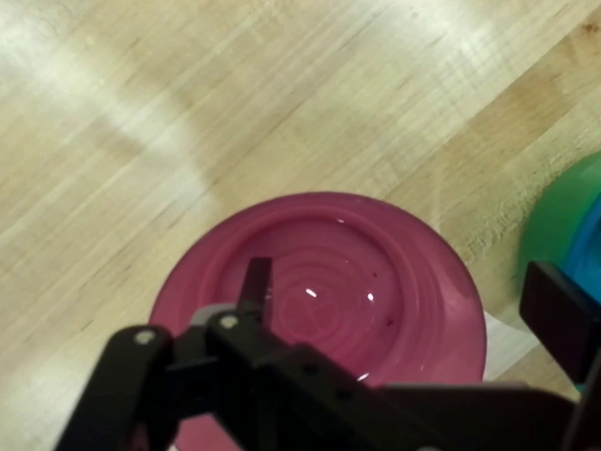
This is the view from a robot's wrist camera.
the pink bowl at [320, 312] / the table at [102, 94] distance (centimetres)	12.4
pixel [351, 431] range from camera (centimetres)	7.3
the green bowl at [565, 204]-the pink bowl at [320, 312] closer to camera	green bowl
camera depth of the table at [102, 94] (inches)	7.2
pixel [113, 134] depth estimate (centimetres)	18.6
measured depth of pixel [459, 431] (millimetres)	79
